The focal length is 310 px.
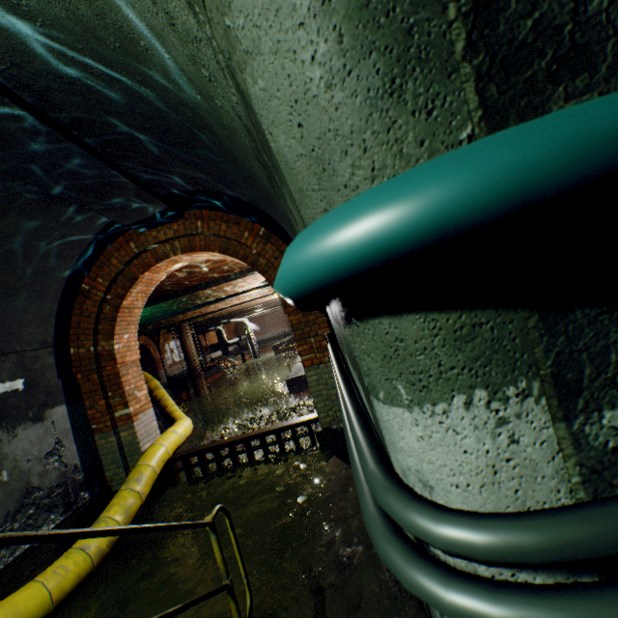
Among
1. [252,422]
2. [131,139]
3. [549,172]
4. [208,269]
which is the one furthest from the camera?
[252,422]

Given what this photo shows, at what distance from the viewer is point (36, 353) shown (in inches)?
186

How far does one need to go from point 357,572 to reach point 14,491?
4.46 meters

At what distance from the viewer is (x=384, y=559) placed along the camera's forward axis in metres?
0.59

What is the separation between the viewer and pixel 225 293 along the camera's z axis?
598 inches

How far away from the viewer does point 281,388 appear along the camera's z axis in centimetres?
3634

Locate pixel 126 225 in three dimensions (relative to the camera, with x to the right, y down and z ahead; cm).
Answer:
(-291, -133, 492)

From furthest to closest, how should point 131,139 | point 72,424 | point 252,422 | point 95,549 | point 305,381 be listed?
1. point 252,422
2. point 305,381
3. point 72,424
4. point 95,549
5. point 131,139

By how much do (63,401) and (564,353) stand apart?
6.51 metres

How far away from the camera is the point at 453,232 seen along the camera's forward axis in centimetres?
36

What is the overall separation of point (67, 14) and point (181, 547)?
18.0 feet

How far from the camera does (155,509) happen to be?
513cm

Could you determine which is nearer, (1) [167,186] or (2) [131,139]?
(2) [131,139]

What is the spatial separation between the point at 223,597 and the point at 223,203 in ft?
15.8

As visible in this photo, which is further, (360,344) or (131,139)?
(131,139)

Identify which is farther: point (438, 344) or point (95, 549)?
point (95, 549)

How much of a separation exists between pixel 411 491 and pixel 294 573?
3349 mm

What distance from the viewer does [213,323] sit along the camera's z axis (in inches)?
1288

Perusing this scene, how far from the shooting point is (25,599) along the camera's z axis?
3.14 metres

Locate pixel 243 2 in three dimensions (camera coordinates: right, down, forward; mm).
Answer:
(-112, -526, 530)

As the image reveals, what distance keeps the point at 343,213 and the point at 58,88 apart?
125 inches

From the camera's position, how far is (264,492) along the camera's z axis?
4.98m

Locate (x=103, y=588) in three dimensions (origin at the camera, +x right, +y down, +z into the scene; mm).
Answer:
(-2419, 3295, 3643)
